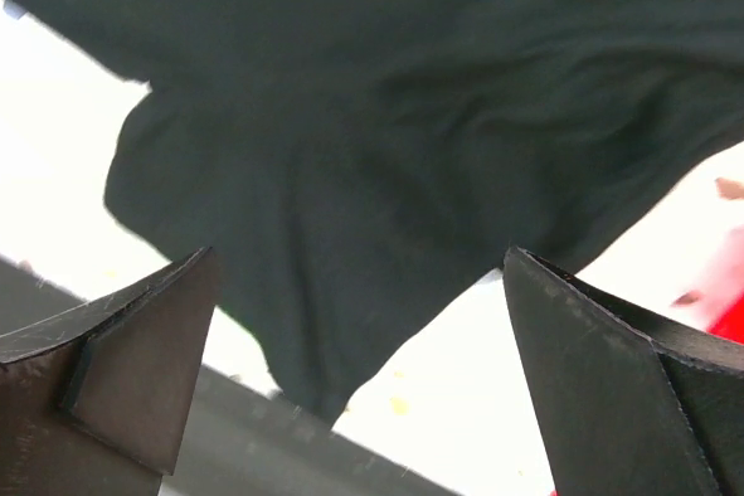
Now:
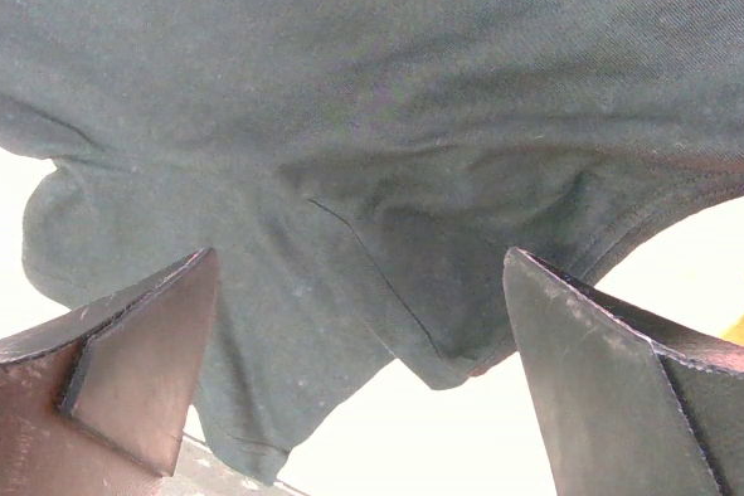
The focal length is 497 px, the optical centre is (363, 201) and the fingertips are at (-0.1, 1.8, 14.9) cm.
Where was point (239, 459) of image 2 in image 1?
[304, 397]
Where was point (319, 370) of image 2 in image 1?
[390, 303]
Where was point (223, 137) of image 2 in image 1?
[320, 60]
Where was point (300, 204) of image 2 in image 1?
[392, 122]
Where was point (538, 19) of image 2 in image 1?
out of view
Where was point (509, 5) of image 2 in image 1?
out of view
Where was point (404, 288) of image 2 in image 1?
[490, 206]
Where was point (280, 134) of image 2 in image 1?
[379, 52]
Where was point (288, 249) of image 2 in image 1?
[374, 172]
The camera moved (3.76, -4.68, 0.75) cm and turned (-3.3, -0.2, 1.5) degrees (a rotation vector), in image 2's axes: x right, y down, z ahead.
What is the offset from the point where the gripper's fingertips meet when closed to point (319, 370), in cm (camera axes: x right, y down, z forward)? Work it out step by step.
Same point in image 1: (390, 303)
Lens distortion: small
Corrected for the turn = (390, 303) rotated by (3.3, 0.2, -1.5) degrees = (394, 273)
Disparity in y = 273 - 370 = -97 px
Pixels from centre = 273 - 201 = 72 px
Depth = (focal length × move down - pixels from centre × move ahead) / disparity = (497 × (-4.68) - 72 × 0.75) / (-97) = (-2325.96 - 54) / (-97) = -2379.96 / (-97) = 24.5 cm
Right of the camera = (x - centre x) × depth / focal length = (319 - 363) × 24.5 / 497 = -2.2 cm
Down from the camera = (y - centre y) × depth / focal length = (370 - 201) × 24.5 / 497 = 8.3 cm
From the fingertips = (right, down, depth) - fingertips = (-2.2, 8.3, 24.5) - (-0.1, 1.8, 14.9) = (-2.1, 6.5, 9.6) cm
Between the fingers? no
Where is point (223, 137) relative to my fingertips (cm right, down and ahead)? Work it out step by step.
Same point in image 1: (320, 60)
Lens distortion: small
Corrected for the turn = (320, 60) rotated by (3.3, 0.2, -1.5) degrees = (317, 30)
Disparity in y = 30 - 137 = -107 px
Pixels from centre = 30 - 201 = -171 px
Depth = (focal length × move down - pixels from centre × move ahead) / disparity = (497 × (-4.68) - (-171) × 0.75) / (-107) = (-2325.96 - (-128.25)) / (-107) = -2197.71 / (-107) = 20.5 cm
Right of the camera = (x - centre x) × depth / focal length = (223 - 363) × 20.5 / 497 = -5.8 cm
Down from the camera = (y - centre y) × depth / focal length = (137 - 201) × 20.5 / 497 = -2.6 cm
From the fingertips = (right, down, depth) - fingertips = (-5.8, -2.6, 20.5) - (-0.1, 1.8, 14.9) = (-5.7, -4.4, 5.6) cm
Between the fingers? no
